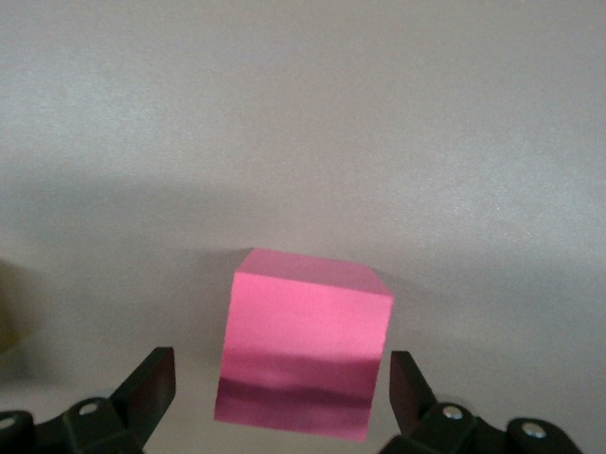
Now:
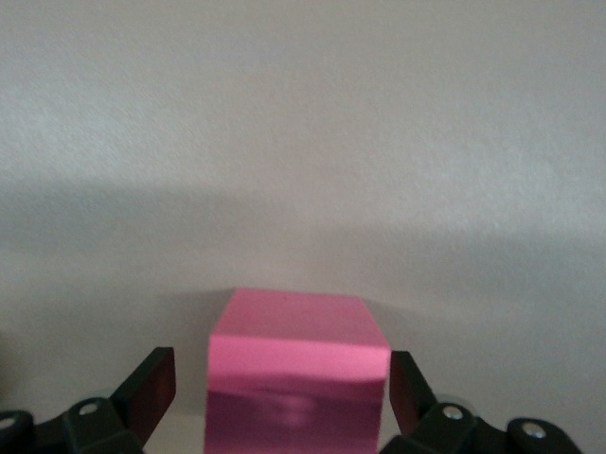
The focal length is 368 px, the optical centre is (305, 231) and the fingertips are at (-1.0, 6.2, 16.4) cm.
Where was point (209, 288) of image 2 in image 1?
[227, 248]
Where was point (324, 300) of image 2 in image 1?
[335, 265]
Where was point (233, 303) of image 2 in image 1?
[252, 256]
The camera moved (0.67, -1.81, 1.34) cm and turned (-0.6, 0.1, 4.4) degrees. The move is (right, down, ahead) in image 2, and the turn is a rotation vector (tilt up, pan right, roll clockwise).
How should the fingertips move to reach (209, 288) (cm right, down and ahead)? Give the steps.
Same point in image 1: (227, 248)
Lens distortion: small
Without the rotation = (227, 248) rotated by (0.6, -0.1, -4.4) degrees = (228, 250)
Shift in y = 250 - 288 = -38 px
Pixels from centre = 250 - 231 = 19 px
Depth = (focal length * move down - pixels from centre * move ahead) / shift = (368 * (-1.81) - 19 * 1.34) / (-38) = (-666.08 - 25.46) / (-38) = -691.54 / (-38) = 18.2 cm
Right of the camera = (x - centre x) * depth / focal length = (209 - 305) * 18.2 / 368 = -4.7 cm
Down from the camera = (y - centre y) * depth / focal length = (288 - 231) * 18.2 / 368 = 2.8 cm
From the fingertips = (right, down, depth) - fingertips = (-4.7, 2.8, 18.2) - (-1.0, 6.2, 16.4) = (-3.7, -3.4, 1.8) cm
Between the fingers? no
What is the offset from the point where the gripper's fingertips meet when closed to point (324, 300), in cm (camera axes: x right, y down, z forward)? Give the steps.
Same point in image 1: (335, 265)
Lens distortion: small
Without the rotation = (335, 265) rotated by (0.6, -0.1, -4.4) degrees = (337, 259)
Shift in y = 259 - 300 = -41 px
Pixels from centre = 259 - 231 = 28 px
Depth = (focal length * move down - pixels from centre * move ahead) / shift = (368 * (-1.81) - 28 * 1.34) / (-41) = (-666.08 - 37.52) / (-41) = -703.6 / (-41) = 17.2 cm
Right of the camera = (x - centre x) * depth / focal length = (324 - 305) * 17.2 / 368 = 0.9 cm
Down from the camera = (y - centre y) * depth / focal length = (300 - 231) * 17.2 / 368 = 3.2 cm
From the fingertips = (right, down, depth) - fingertips = (0.9, 3.2, 17.2) - (-1.0, 6.2, 16.4) = (1.9, -3.0, 0.8) cm
Between the fingers? no
